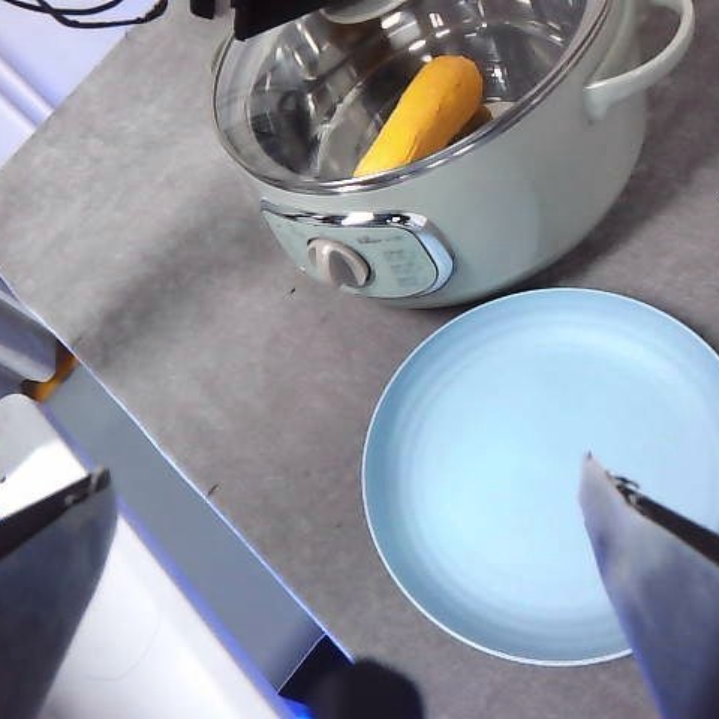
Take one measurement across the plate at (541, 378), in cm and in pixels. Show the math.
True size ≈ 19.9 cm
Edge pixels: (412, 601), (698, 337)
Size in the image = sqrt((698 - 412)^2 + (601 - 337)^2) = 389 px
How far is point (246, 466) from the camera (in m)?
0.452
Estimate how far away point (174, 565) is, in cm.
46.1
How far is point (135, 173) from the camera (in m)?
0.666
